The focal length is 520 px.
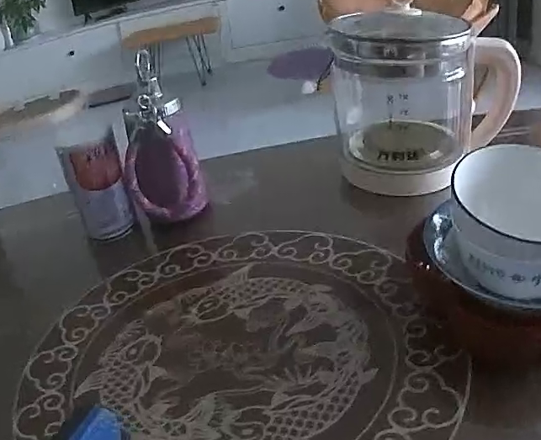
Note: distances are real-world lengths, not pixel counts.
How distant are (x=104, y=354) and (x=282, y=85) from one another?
2151mm

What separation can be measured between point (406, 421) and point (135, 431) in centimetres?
19.1

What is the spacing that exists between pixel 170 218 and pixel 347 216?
186mm

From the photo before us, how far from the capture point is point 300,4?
2.733 meters

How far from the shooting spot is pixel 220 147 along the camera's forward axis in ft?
6.445

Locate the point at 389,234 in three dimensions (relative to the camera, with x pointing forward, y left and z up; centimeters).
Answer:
(49.3, -11.6, -1.3)

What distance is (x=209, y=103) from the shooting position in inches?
94.02

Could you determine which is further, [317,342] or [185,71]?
[185,71]

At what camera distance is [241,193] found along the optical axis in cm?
60.0

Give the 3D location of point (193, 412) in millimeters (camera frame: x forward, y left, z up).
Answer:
(351, 58, -136)

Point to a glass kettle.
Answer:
(402,99)

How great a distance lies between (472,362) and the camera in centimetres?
34.7

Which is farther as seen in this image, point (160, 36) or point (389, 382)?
point (160, 36)

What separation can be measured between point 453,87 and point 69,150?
39.3 cm

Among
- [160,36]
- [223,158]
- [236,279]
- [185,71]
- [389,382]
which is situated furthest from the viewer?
[185,71]

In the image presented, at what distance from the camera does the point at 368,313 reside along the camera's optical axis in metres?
0.408

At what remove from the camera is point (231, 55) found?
2.858 meters

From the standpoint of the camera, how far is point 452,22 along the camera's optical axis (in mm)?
482
